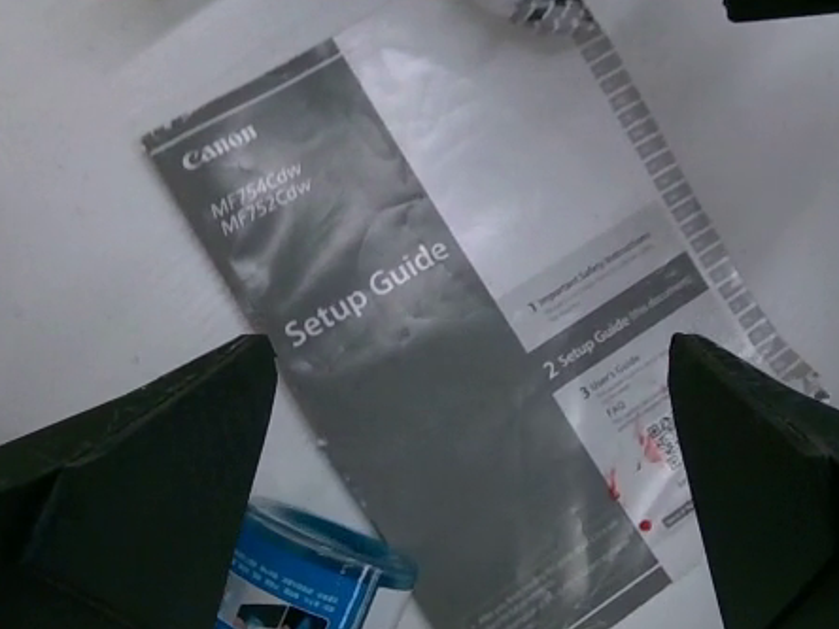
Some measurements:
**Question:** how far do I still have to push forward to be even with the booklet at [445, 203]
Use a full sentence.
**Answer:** The booklet at [445, 203] lies ahead of the gripper tips, along the gripper axis, by 138 millimetres.

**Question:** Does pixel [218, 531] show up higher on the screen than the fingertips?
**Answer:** No.

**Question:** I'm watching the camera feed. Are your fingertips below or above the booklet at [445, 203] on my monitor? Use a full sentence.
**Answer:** In the image, the fingertips are below the booklet at [445, 203].

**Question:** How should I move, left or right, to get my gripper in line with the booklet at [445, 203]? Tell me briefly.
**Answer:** Measured against the claw, the booklet at [445, 203] lies left.

